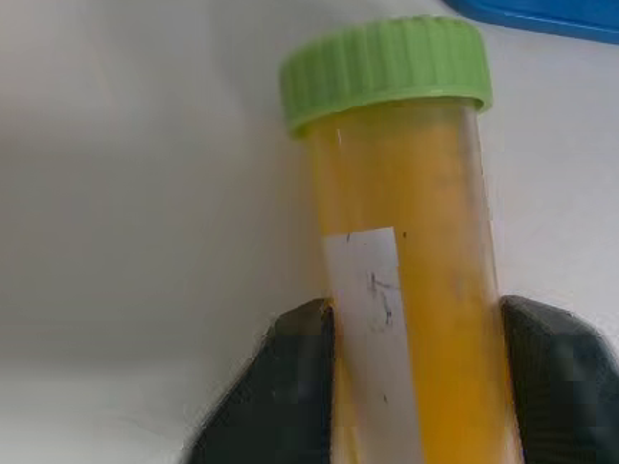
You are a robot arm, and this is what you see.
Give me the depth of the point at (496, 300).
[a] 10 cm
[b] 6 cm
[a]

What's the depth of the thin white label located at (381, 395) in this frame?
[a] 9 cm
[b] 3 cm
[c] 15 cm
[d] 5 cm
[a]

is the point at (516, 62) nearer to camera compared to the yellow tube located at (410, 308)
[a] Yes
[b] No
[b]

Distance of the point at (123, 45) from the lens?
[a] 11 cm
[b] 19 cm
[a]

what is distance of the point at (609, 257) to the camera
[a] 6 cm
[b] 12 cm
[b]

Range to the point at (161, 214)?
[a] 19 cm
[b] 10 cm
[c] 6 cm
[d] 33 cm
[b]

How far does the camera sit from the point at (480, 188)?
[a] 15 cm
[b] 10 cm
[b]

